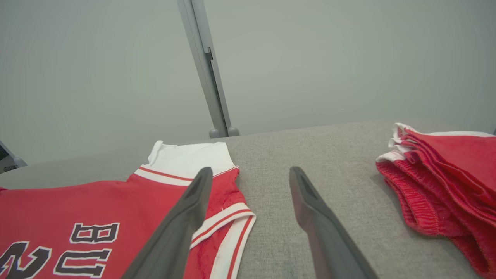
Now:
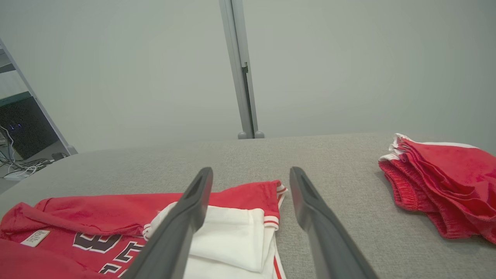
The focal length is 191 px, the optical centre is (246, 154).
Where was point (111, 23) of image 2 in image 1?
[43, 9]
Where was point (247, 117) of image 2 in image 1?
[217, 111]
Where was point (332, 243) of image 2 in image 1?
on the gripper
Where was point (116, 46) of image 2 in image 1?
[51, 36]
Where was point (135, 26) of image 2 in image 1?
[71, 10]
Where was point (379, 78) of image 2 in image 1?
[359, 60]
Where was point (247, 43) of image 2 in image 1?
[208, 24]
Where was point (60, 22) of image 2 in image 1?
out of view
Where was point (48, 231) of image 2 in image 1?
out of view
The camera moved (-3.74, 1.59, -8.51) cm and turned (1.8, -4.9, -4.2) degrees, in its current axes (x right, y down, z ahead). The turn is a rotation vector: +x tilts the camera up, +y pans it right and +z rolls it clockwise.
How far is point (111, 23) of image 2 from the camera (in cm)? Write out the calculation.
Match in image 1: (43, 9)
Lens distortion: too large to triangulate
Depth by eye ~ 67.9 cm
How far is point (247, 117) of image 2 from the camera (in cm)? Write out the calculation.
Match in image 1: (217, 111)
Lens distortion: small
With the camera's turn undone = (217, 111) rotated by (-1.8, 4.9, 4.2) degrees = (237, 116)
Shift in x = 237 - 247 = -10 px
Pixels from centre = 237 - 246 = -9 px
Depth = (focal length * move right - pixels from centre * move ahead) / shift = (191 * (-3.74) - (-9) * (-8.51)) / (-10) = (-714.34 - 76.59) / (-10) = -790.93 / (-10) = 79.1 cm
